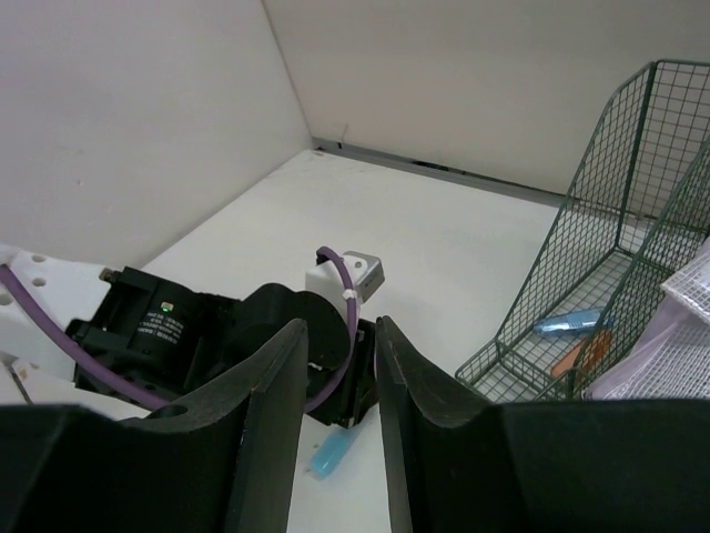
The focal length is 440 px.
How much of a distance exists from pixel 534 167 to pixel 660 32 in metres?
0.244

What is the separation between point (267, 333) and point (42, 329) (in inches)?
5.09

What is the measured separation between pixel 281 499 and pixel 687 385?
19.1 cm

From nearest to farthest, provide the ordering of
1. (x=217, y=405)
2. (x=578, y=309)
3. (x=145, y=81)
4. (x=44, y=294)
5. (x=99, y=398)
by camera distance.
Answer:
(x=217, y=405)
(x=44, y=294)
(x=578, y=309)
(x=99, y=398)
(x=145, y=81)

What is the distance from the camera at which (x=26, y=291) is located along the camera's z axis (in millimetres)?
258

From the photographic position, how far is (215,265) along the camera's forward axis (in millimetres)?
764

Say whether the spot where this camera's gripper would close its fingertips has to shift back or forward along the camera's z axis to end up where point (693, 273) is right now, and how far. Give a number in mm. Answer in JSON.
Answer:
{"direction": "forward", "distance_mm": 67}

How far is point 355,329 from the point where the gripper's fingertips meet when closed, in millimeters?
187

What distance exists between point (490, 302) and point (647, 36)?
35.5 centimetres

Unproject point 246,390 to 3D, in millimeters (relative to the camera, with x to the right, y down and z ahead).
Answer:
(-22, 23, 85)

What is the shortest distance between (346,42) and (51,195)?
21.86 inches

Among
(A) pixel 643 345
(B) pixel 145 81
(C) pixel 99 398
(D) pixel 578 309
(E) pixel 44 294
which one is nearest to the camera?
(A) pixel 643 345

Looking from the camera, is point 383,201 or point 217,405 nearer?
point 217,405

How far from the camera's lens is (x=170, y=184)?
0.823 metres

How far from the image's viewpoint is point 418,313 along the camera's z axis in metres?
0.579

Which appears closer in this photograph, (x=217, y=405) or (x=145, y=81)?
(x=217, y=405)

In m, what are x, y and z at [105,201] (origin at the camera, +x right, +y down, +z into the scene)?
(-0.434, -0.118, 0.751)

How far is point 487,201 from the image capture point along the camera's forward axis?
710 mm

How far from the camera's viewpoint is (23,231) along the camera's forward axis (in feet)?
2.225

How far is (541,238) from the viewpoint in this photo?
2.046ft

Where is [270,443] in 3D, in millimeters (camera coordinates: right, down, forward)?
(-17, 35, 87)

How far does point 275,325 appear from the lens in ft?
0.877

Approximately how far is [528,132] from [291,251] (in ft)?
1.384

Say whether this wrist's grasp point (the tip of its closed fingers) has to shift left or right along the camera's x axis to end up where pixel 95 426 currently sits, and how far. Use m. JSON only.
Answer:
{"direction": "left", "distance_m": 0.017}

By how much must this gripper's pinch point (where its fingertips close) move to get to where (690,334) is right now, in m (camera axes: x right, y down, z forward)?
(0.165, 0.012, 0.059)

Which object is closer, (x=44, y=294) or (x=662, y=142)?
(x=44, y=294)

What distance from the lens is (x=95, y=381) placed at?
10.84 inches
